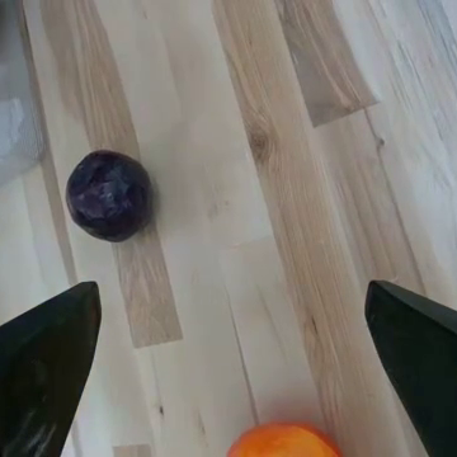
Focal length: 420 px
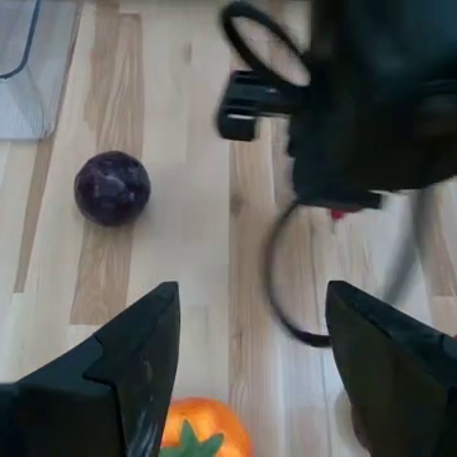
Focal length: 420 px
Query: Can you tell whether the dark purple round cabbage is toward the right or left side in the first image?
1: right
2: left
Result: 2
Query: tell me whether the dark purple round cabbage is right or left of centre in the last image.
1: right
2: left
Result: 2
